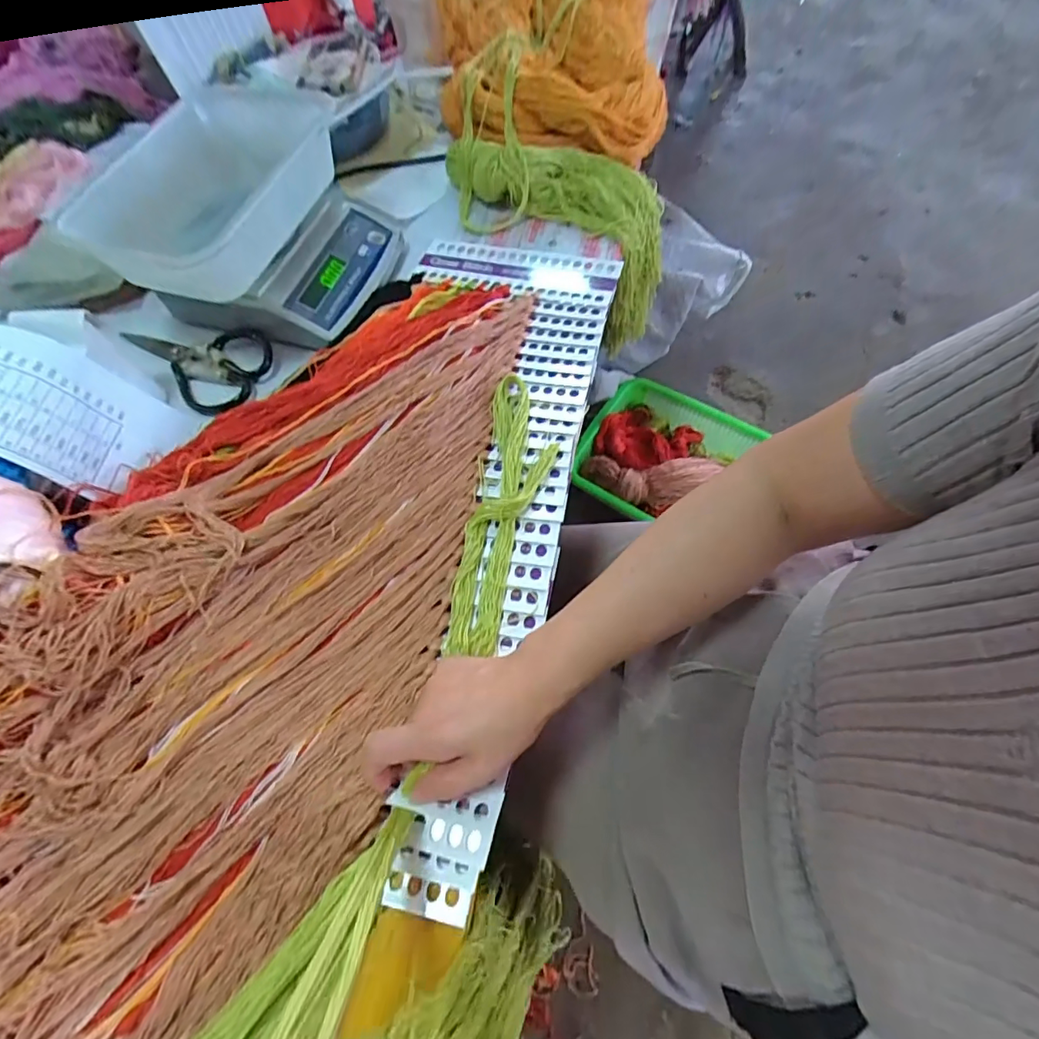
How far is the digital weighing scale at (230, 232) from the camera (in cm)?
55.9
